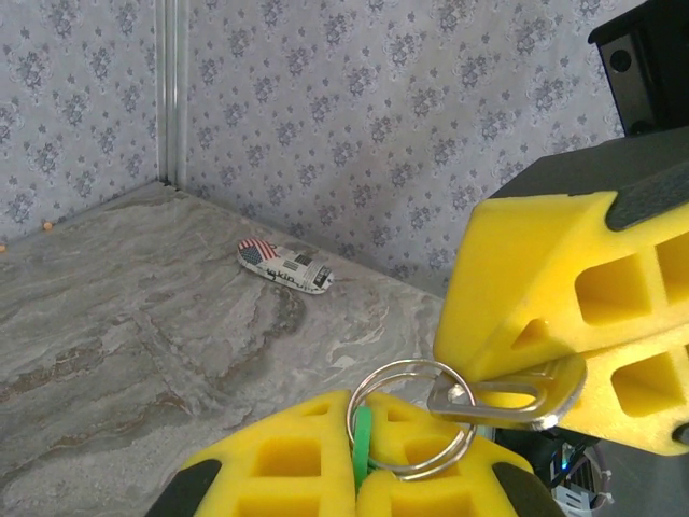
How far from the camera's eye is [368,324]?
654mm

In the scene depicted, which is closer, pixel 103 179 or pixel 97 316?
pixel 97 316

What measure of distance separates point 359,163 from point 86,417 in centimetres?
56.1

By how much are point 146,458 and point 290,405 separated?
0.16 metres

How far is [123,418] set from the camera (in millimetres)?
444

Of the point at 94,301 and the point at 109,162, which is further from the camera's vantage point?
the point at 109,162

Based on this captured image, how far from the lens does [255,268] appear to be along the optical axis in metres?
0.68

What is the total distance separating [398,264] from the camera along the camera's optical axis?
84.1cm

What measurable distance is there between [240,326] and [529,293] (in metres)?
0.56

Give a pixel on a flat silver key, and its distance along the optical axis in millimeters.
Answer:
(506, 397), 73 millimeters

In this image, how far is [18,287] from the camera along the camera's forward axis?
555 millimetres

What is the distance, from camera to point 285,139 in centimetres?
80.3

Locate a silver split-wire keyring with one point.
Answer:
[404, 367]

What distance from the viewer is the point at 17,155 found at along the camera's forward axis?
0.60m

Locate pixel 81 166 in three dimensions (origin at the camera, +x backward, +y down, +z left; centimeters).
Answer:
(-71.3, -15.8, 45.7)

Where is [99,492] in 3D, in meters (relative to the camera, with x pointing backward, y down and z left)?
(-0.382, 0.214, 0.229)

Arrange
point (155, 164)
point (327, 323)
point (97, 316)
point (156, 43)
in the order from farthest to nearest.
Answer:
point (155, 164) → point (156, 43) → point (327, 323) → point (97, 316)

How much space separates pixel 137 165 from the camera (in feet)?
2.74

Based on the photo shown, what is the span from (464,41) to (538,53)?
107 millimetres
